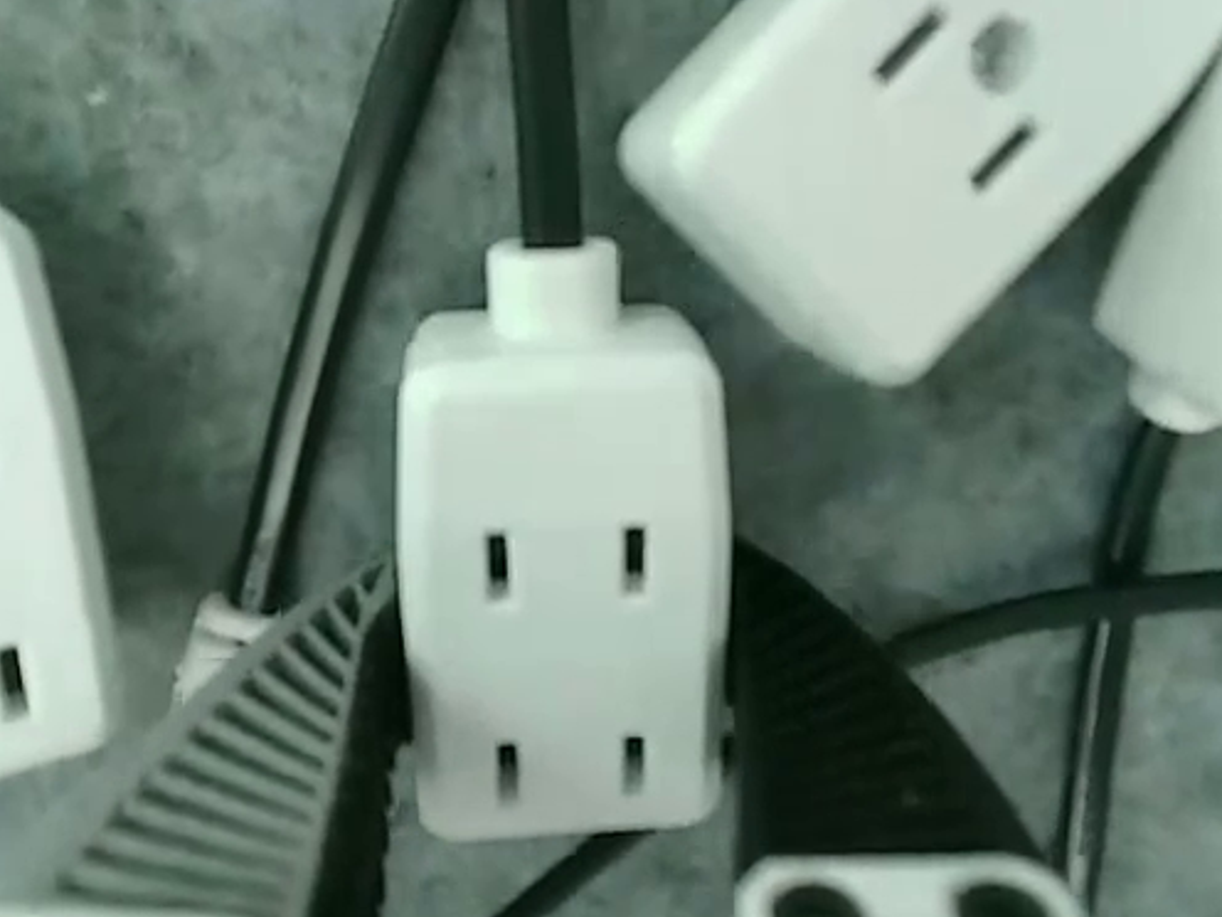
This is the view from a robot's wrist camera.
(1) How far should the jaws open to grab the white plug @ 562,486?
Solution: Approximately 2.9 centimeters.
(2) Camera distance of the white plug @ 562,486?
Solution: Approximately 9.4 centimeters.
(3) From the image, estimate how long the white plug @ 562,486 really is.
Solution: Approximately 5.4 centimeters.
